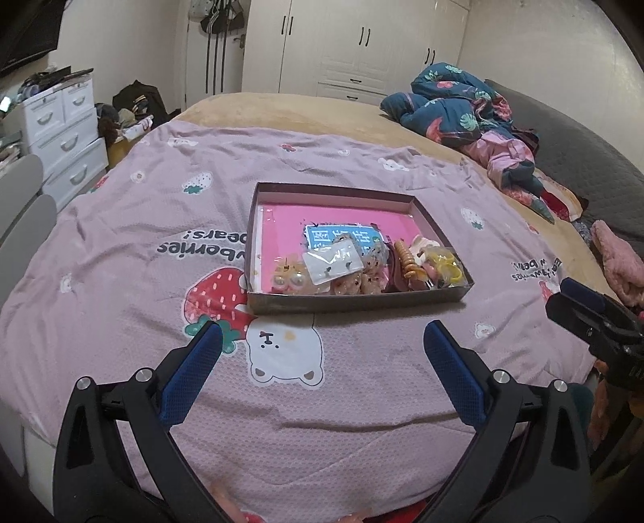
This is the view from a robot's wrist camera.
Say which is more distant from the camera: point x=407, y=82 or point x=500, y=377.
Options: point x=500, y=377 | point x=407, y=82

point x=407, y=82

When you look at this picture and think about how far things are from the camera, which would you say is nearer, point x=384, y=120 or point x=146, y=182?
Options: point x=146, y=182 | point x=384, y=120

point x=146, y=182

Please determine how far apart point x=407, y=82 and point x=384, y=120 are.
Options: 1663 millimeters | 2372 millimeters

1663 millimeters

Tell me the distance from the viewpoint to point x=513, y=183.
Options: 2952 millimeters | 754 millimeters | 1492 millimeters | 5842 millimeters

754 millimeters

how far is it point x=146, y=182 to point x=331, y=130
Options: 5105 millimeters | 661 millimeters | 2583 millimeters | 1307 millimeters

661 millimeters

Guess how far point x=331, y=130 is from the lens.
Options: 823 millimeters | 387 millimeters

823 millimeters

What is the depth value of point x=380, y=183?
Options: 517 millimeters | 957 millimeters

517 millimeters

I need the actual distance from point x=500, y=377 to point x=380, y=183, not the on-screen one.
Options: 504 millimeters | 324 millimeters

504 millimeters

